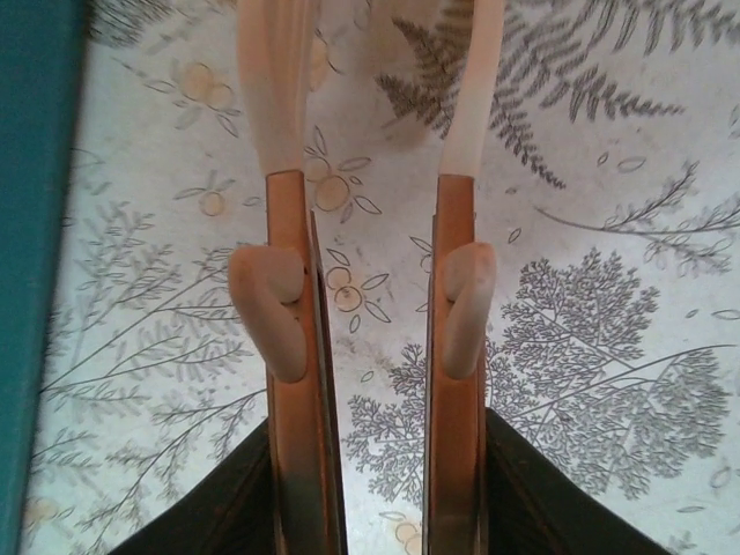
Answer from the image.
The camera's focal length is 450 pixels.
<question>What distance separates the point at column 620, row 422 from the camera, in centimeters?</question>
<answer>15.5 cm</answer>
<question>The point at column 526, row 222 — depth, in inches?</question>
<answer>5.9 in</answer>
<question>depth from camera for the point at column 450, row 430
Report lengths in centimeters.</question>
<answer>7.9 cm</answer>
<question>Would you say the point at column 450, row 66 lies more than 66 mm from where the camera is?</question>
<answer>yes</answer>
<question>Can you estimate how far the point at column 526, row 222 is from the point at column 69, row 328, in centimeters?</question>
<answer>17.1 cm</answer>
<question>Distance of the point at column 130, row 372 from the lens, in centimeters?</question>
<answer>16.8 cm</answer>
